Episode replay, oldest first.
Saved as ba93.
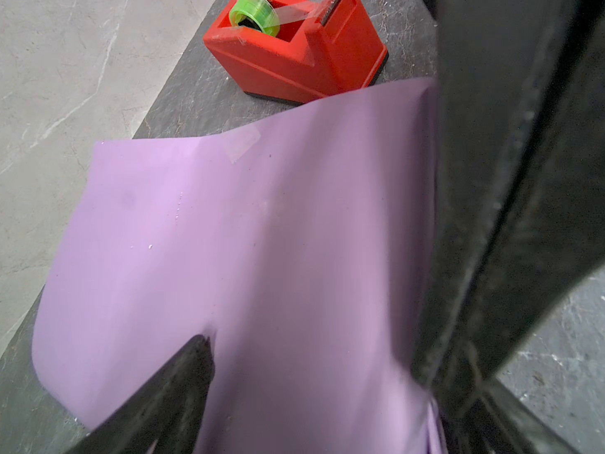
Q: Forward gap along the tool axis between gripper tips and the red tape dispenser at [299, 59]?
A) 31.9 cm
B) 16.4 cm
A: B
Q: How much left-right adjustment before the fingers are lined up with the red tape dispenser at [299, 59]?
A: Left by 1.4 cm
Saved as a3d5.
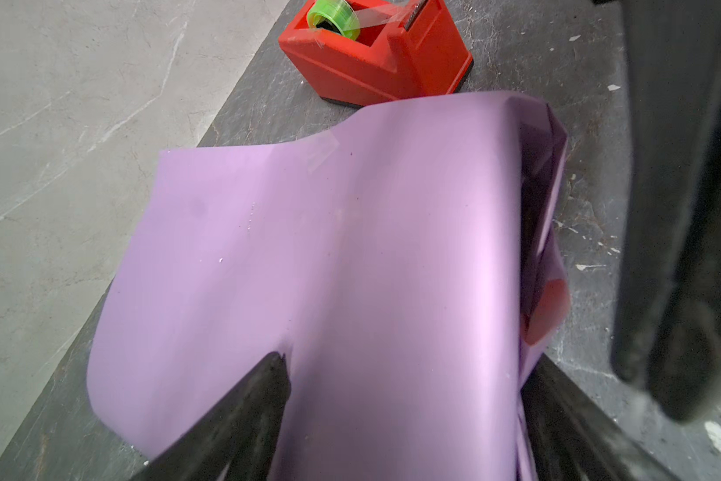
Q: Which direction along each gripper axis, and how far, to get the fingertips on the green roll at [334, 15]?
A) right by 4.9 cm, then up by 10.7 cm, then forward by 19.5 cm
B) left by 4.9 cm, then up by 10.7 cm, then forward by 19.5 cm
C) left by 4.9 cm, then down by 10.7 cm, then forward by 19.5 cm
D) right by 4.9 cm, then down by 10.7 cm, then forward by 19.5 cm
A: B
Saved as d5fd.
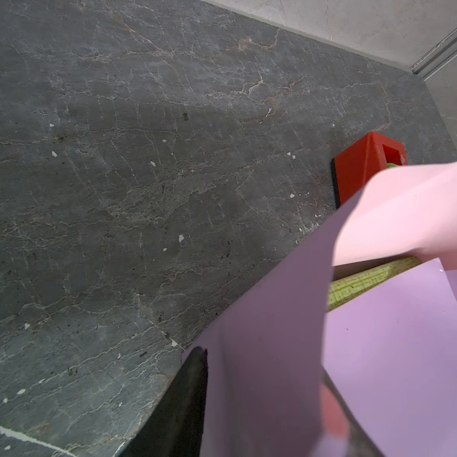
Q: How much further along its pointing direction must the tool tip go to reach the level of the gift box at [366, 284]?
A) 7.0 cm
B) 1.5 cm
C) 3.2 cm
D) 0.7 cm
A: C
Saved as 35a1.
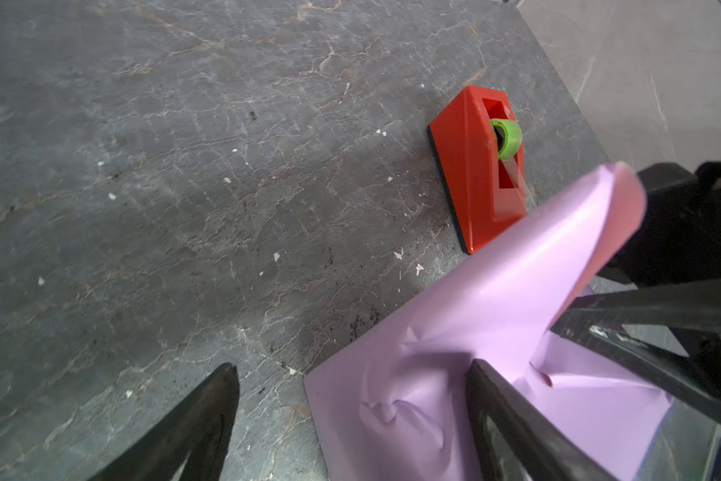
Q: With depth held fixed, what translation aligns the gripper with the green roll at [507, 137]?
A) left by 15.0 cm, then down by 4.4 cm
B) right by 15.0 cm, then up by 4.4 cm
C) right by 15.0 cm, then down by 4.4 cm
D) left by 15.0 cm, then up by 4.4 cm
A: B
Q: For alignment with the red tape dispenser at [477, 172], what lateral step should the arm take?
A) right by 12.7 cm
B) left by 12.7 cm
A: A
